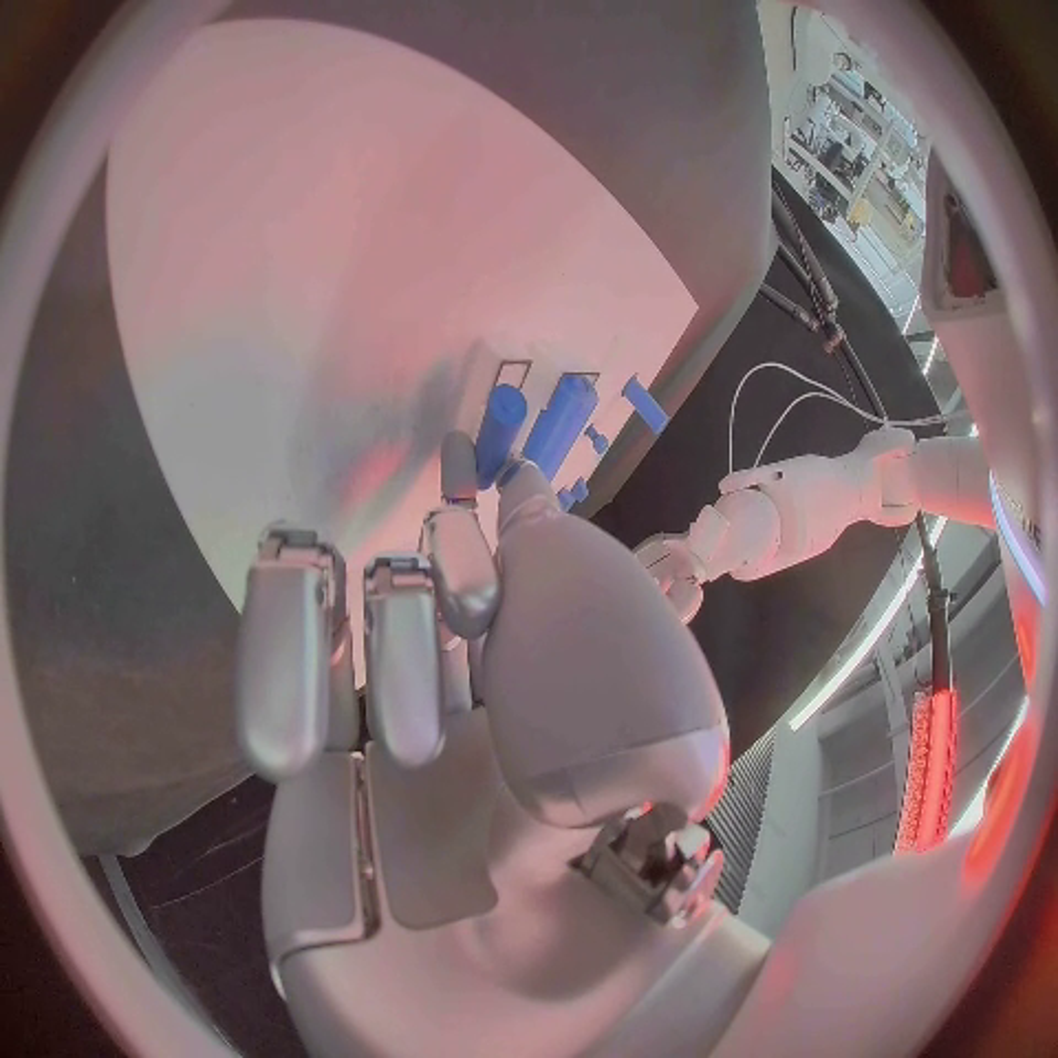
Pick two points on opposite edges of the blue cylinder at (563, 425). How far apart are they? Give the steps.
Physical span ≈ 2.1 cm
Opposite edges: (540, 412), (578, 435)
Apparent span = √((578 − 540)² + (435 − 412)²) = 44 px
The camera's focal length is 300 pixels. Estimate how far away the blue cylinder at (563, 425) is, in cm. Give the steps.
Depth = focal length × physical span ÷ apparent span = 300 × 2.1 ÷ 44 = 14.3 cm
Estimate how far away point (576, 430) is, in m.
0.146
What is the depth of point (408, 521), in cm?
15.6
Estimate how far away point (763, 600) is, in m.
0.761
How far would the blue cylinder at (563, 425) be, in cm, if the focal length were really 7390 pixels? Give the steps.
Depth = focal length × physical span ÷ apparent span = 7390 × 2.1 ÷ 44 = 352.7 cm
